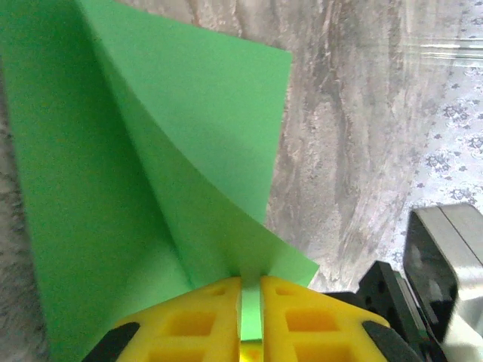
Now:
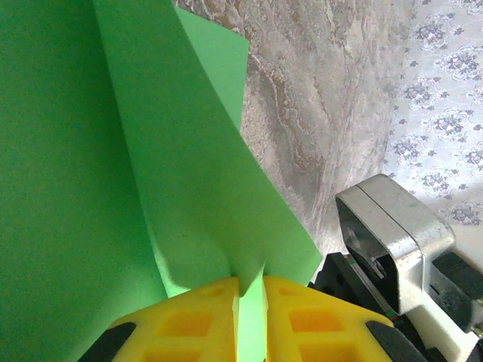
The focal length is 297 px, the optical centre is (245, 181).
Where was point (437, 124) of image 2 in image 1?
[453, 193]
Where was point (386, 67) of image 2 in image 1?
[415, 133]
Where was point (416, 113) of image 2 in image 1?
[434, 180]
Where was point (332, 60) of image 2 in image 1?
[382, 116]
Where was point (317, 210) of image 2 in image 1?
[347, 234]
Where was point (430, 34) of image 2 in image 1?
[456, 114]
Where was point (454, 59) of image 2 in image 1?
[475, 139]
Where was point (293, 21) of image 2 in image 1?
[367, 82]
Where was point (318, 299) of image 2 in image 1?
on the gripper
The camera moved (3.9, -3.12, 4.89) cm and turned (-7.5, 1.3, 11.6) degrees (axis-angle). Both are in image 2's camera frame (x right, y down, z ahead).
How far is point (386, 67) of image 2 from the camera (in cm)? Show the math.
Match in image 1: (415, 133)
Lens distortion: small
Corrected for the turn = (415, 133) rotated by (7.5, -1.3, -11.6) degrees = (395, 59)
Parallax in x = 395 - 386 = 9 px, too small to triangulate
Estimated depth ≈ 39.8 cm
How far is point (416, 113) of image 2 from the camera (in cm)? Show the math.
Match in image 1: (434, 180)
Lens distortion: small
Corrected for the turn = (434, 180) rotated by (7.5, -1.3, -11.6) degrees = (420, 104)
Parallax in y = 104 - 113 = -9 px, too small to triangulate
Estimated depth ≈ 58.8 cm
